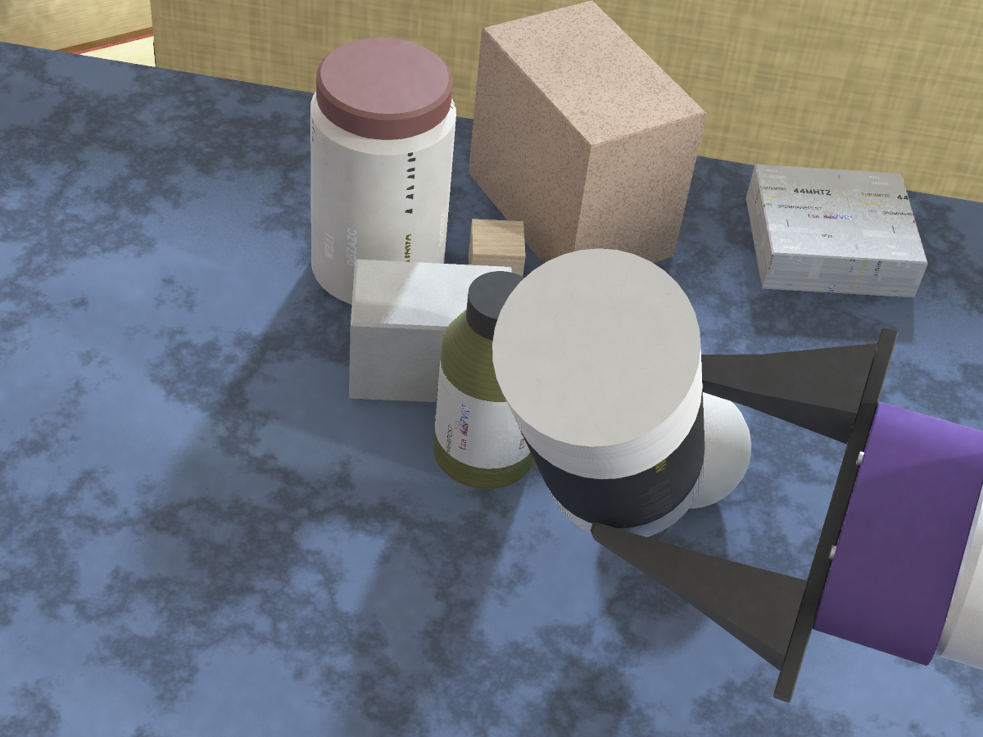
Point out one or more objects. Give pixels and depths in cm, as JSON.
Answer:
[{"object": "bottle", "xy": [606, 387], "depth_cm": 43.1}]

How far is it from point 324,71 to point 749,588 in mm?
333

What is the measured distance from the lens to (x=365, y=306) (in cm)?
70.5

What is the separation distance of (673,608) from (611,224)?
0.694 ft

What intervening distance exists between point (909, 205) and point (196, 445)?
40.7 centimetres

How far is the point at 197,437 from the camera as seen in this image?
0.711 m

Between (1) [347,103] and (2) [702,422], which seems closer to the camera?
(2) [702,422]

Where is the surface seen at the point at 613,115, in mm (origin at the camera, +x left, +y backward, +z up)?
(-60, -746, 124)

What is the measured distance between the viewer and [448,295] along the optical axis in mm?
715

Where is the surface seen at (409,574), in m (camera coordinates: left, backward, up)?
(0.036, -0.667, -0.091)

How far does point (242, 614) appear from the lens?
2.119 feet

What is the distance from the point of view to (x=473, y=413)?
0.668m

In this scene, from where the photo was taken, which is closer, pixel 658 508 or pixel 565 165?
pixel 658 508

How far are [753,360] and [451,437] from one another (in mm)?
190

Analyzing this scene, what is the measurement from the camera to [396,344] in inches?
27.82

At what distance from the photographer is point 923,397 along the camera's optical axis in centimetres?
76.8

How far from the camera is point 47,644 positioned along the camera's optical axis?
62.8 cm

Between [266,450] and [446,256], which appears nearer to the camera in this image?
[266,450]
